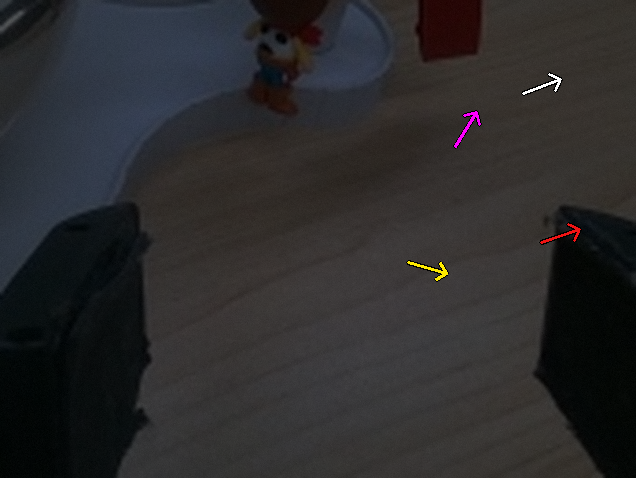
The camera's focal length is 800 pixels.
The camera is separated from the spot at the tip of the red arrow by 98 millimetres.
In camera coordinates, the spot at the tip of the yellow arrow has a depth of 219 millimetres.
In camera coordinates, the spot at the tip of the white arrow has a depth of 289 millimetres.
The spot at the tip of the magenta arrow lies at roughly 266 millimetres from the camera.
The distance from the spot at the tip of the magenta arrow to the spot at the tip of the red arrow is 174 millimetres.
